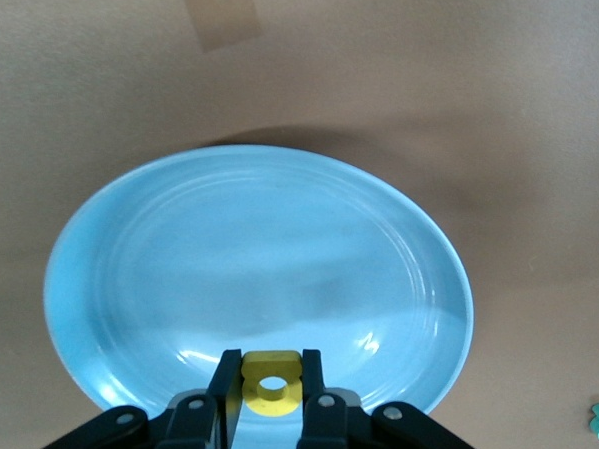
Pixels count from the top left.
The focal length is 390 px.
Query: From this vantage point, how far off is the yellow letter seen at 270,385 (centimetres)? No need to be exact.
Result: 16 centimetres
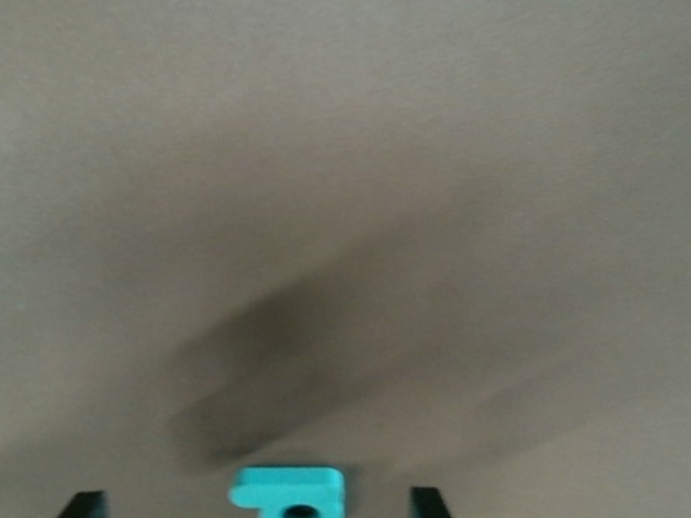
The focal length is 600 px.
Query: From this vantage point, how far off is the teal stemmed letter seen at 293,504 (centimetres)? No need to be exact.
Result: 17 centimetres
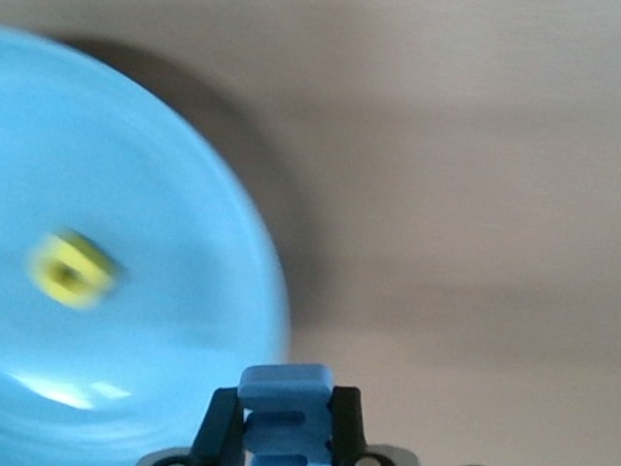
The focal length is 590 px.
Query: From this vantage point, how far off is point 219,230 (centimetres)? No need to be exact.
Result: 22 centimetres
